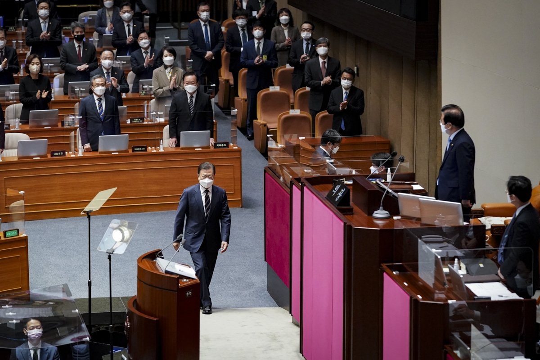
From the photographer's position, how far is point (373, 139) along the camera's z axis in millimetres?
17156

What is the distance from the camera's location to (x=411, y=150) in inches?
750

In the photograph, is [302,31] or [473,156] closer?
[473,156]

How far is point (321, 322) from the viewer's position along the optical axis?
1091 cm

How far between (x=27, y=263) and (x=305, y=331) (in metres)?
3.52

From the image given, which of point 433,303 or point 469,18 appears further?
point 469,18

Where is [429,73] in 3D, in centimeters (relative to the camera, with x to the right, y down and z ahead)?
(182, -122, 1817)

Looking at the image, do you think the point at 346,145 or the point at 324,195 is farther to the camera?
the point at 346,145

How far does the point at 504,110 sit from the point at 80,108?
5.79 m

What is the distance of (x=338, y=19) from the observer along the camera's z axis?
22.1 m

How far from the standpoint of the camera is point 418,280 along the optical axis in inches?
342

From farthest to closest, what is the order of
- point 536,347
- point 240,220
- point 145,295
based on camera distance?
point 240,220
point 145,295
point 536,347

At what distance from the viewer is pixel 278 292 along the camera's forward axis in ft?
47.6

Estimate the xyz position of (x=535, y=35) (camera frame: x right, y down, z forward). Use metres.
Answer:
(2.35, -1.28, 14.05)

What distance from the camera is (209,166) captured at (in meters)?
13.7

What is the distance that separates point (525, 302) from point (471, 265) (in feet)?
1.68

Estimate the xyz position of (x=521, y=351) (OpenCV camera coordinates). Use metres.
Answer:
(1.24, 0.84, 7.83)

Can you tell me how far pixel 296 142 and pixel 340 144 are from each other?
73 centimetres

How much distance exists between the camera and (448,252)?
8.27m

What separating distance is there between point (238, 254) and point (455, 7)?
3477 millimetres

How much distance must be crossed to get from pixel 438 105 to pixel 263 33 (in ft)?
21.0

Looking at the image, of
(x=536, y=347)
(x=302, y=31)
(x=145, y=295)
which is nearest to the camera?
(x=536, y=347)

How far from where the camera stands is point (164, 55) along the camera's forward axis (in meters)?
21.2
